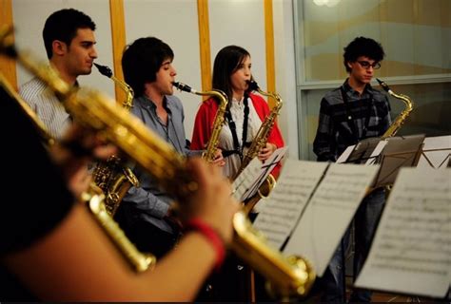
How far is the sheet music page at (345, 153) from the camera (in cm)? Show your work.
Edge pixels: (352, 145), (339, 163)
Real span ≈ 11.3 cm
Span in pixels = sqrt((352 - 339)^2 + (163 - 145)^2) = 22 px
Focal length ≈ 620 px
Distance = focal length * real span / span in pixels = 620 * 11.3 / 22 = 318.5 cm
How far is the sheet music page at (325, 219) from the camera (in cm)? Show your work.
Edge pixels: (377, 165), (317, 275)
Real span ≈ 37.7 cm
Span in pixels = sqrt((377 - 317)^2 + (275 - 165)^2) = 125 px
Distance = focal length * real span / span in pixels = 620 * 37.7 / 125 = 187.0 cm
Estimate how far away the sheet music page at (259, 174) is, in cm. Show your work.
Edge pixels: (284, 146), (241, 202)
Real span ≈ 32.1 cm
Span in pixels = sqrt((284 - 241)^2 + (202 - 146)^2) = 71 px
Distance = focal length * real span / span in pixels = 620 * 32.1 / 71 = 280.3 cm
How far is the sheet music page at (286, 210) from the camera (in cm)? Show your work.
Edge pixels: (322, 162), (276, 248)
Real span ≈ 31.8 cm
Span in pixels = sqrt((322 - 276)^2 + (248 - 162)^2) = 98 px
Distance = focal length * real span / span in pixels = 620 * 31.8 / 98 = 201.2 cm
